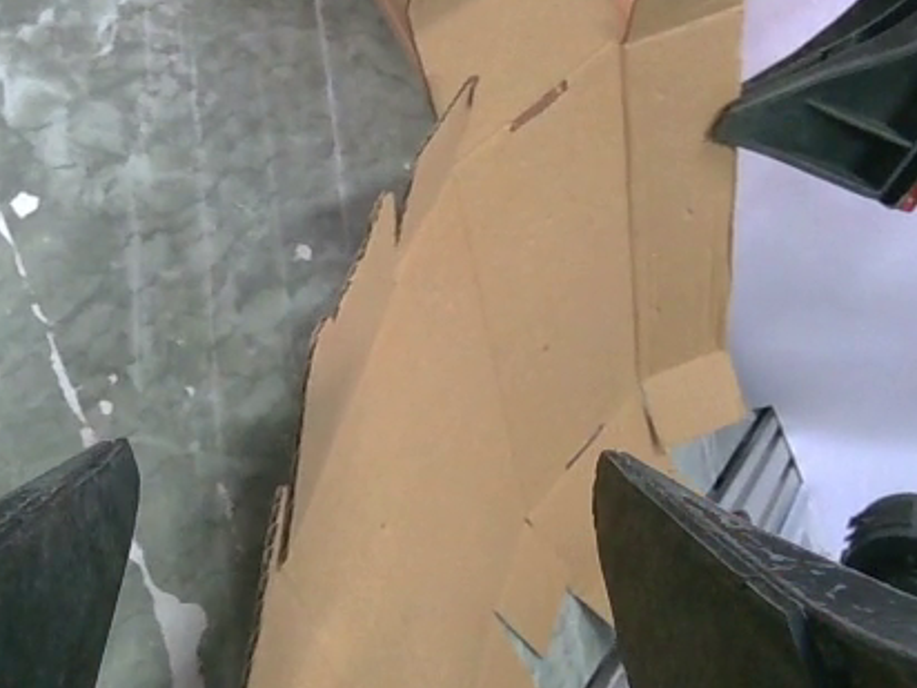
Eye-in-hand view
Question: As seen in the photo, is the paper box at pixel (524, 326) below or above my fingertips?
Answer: above

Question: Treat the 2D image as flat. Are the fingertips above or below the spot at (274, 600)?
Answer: above

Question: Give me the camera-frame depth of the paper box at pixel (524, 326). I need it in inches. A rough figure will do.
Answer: 13

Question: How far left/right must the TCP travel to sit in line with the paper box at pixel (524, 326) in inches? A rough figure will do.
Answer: right by 2

